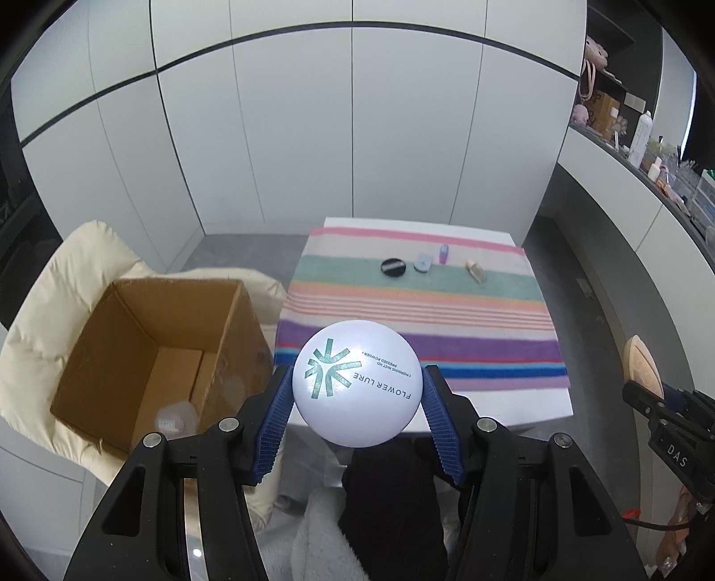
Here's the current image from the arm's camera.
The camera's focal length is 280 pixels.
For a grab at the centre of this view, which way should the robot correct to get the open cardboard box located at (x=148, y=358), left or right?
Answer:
left
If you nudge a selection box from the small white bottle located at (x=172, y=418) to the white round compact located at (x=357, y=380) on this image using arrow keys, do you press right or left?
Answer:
right
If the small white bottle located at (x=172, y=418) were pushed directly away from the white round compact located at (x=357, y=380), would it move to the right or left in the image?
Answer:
left
